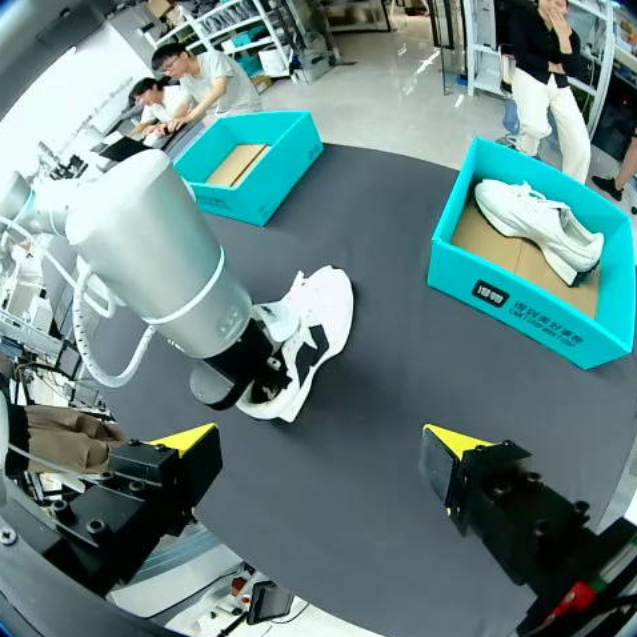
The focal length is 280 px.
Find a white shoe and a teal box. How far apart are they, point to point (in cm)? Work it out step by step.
White shoe: at (320, 299), depth: about 47.2 cm
Teal box: at (288, 132), depth: about 52.9 cm
Gap in the image plane: about 40.9 cm
Depth gap = 52.9 - 47.2 = 5.7 cm
Distance = sqrt(gap in the image plane^2 + depth gap^2) = sqrt(40.9^2 + 5.7^2) = 41.3 cm
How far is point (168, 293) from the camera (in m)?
0.189
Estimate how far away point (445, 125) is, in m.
1.572
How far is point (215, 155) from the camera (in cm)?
75.3
